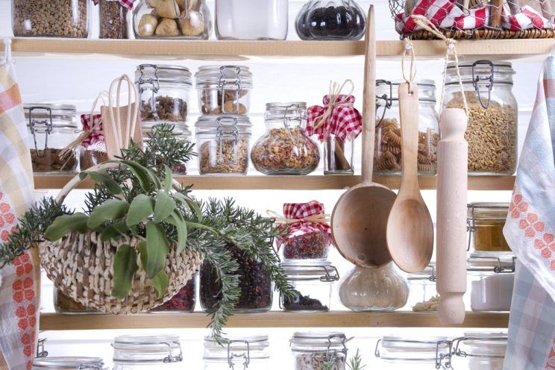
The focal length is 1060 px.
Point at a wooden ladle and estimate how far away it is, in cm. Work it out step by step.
Position in the image: (365, 195)
Edge pixels: (360, 265), (371, 5)
Span in pixels = sqrt((371 - 360)^2 + (265 - 5)^2) = 260 px
Real span ≈ 39.8 cm
Distance = focal length * real span / span in pixels = 1060 * 39.8 / 260 = 162.3 cm
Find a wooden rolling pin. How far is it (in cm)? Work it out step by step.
Position in the image: (452, 215)
Edge pixels: (450, 324), (452, 108)
Span in pixels = sqrt((452 - 450)^2 + (324 - 108)^2) = 216 px
Real span ≈ 31.4 cm
Distance = focal length * real span / span in pixels = 1060 * 31.4 / 216 = 154.1 cm
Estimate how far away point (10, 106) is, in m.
1.60
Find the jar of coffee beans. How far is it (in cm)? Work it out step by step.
Position in the image: (51, 137)
Edge pixels: (47, 104), (57, 171)
Span in pixels = sqrt((57 - 47)^2 + (171 - 104)^2) = 68 px
Real span ≈ 11.0 cm
Distance = focal length * real span / span in pixels = 1060 * 11.0 / 68 = 171.5 cm
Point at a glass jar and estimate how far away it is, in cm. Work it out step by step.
Position in the image: (486, 114)
Edge pixels: (476, 62), (498, 174)
Span in pixels = sqrt((498 - 476)^2 + (174 - 62)^2) = 114 px
Real span ≈ 17.8 cm
Distance = focal length * real span / span in pixels = 1060 * 17.8 / 114 = 165.5 cm
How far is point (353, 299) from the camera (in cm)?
165.9
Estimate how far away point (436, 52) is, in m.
1.65
